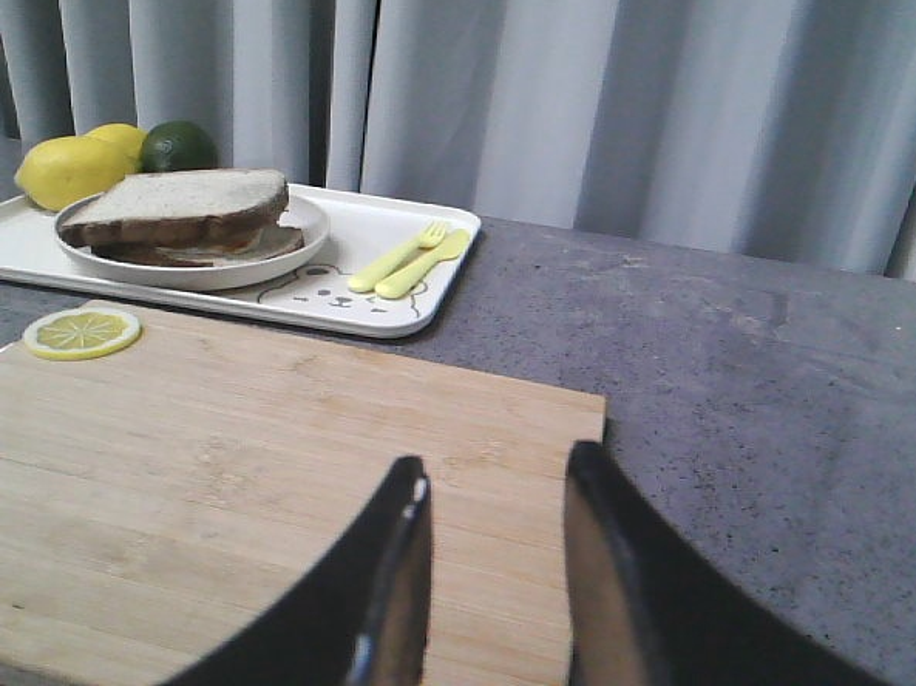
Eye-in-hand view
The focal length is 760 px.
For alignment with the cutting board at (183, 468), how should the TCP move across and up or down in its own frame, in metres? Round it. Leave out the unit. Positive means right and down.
[-0.14, 0.12]
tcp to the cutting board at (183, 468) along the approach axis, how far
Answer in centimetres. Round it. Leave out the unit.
20
